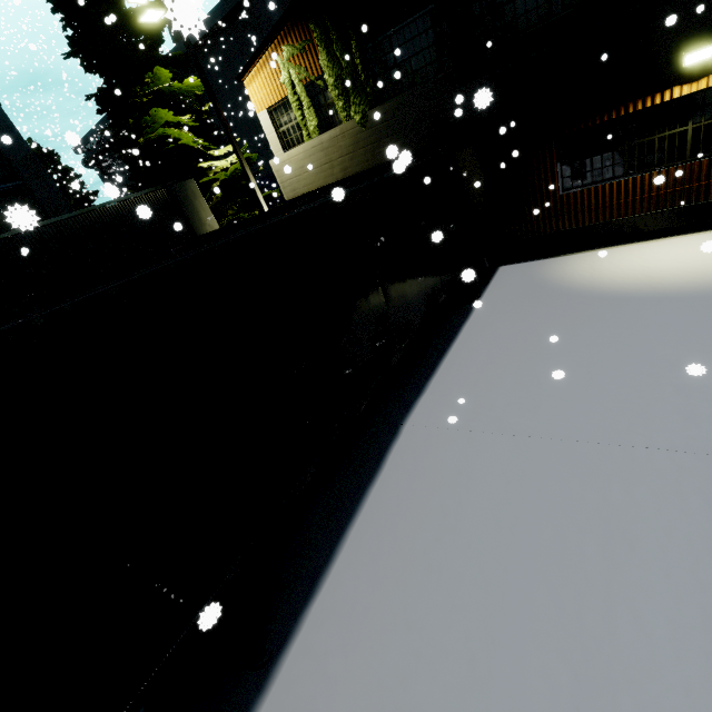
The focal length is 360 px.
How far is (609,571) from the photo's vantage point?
335 cm

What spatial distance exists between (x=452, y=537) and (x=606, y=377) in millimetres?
3561

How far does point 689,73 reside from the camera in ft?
25.8

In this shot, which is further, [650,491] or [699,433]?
[699,433]

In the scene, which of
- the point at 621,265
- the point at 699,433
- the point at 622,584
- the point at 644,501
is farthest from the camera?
the point at 621,265

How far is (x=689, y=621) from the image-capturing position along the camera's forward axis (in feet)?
9.48

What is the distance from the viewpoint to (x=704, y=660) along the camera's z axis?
2689 millimetres

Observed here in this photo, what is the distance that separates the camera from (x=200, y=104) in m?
31.0

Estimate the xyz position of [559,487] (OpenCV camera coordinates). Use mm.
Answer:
(2390, 1552, 4191)

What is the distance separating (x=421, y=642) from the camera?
3412 mm

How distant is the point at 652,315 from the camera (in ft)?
21.7

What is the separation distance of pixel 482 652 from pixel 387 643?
89cm

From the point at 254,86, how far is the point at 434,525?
14.8 metres

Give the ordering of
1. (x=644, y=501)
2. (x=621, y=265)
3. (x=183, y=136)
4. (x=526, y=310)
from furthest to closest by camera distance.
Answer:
(x=183, y=136) > (x=621, y=265) > (x=526, y=310) > (x=644, y=501)

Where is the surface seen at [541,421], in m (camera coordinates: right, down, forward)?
(2.67, 0.94, 5.13)

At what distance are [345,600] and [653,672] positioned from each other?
2.73m

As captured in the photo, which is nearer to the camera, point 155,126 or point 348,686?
point 348,686

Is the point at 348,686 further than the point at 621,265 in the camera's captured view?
No

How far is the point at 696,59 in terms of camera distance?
7574 mm

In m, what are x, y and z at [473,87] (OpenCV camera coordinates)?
(3.15, -7.21, 9.55)

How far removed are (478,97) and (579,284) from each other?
25.3 ft

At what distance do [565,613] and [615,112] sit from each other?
1092 centimetres

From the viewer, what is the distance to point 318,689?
3395 millimetres
